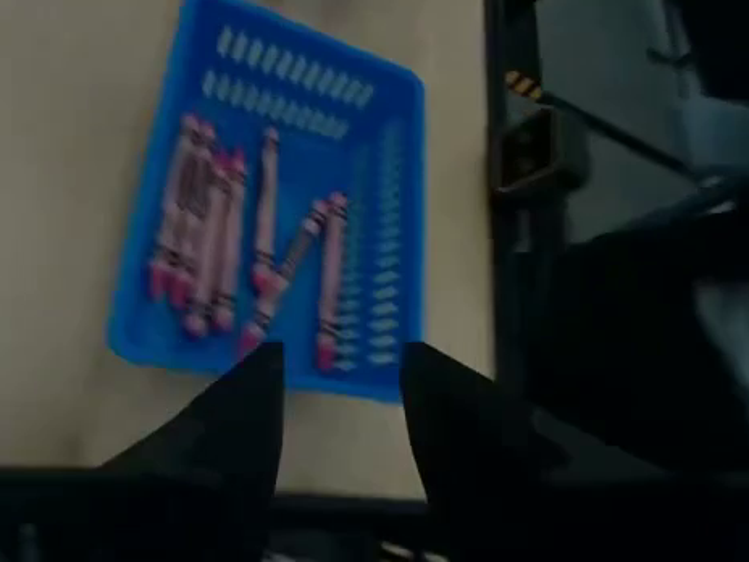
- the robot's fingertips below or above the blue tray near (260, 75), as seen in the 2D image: below
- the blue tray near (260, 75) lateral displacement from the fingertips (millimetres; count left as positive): 28
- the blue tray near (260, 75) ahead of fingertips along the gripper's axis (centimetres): 16.3
